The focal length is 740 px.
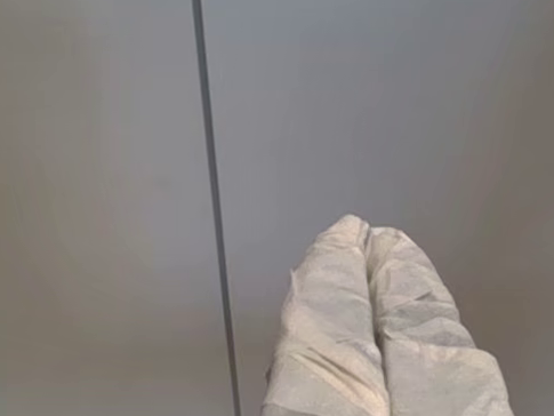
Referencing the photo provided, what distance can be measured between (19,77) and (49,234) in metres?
0.107

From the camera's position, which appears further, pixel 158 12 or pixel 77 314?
pixel 77 314

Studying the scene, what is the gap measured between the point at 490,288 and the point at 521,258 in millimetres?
33

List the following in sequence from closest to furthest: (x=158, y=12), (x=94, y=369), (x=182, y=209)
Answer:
(x=158, y=12)
(x=182, y=209)
(x=94, y=369)

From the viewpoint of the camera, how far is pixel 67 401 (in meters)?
0.570

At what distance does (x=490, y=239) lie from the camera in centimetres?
53.4

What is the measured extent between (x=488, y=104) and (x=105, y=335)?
11.88 inches

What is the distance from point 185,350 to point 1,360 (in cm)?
13.0

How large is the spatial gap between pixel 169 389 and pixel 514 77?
0.340 m

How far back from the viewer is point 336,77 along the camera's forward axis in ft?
1.427

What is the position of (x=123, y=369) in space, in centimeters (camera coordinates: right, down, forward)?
(-11.4, 12.1, 55.8)

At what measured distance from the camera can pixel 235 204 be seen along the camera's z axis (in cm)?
47.8

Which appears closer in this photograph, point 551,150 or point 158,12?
point 158,12

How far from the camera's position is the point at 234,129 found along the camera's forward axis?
1.457ft

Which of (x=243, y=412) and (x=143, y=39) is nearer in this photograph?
(x=143, y=39)

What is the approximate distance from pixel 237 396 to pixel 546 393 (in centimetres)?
29.0

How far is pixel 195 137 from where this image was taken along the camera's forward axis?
0.443 meters

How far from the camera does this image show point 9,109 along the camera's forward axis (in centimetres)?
41.5

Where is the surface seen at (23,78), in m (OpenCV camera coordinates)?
(-0.132, -0.067, 0.405)

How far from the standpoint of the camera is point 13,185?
0.444m

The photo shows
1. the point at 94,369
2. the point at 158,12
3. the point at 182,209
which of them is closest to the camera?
the point at 158,12

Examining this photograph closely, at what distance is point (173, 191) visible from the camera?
0.464 metres

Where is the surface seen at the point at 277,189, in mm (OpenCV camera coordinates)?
(1, -12, 477)
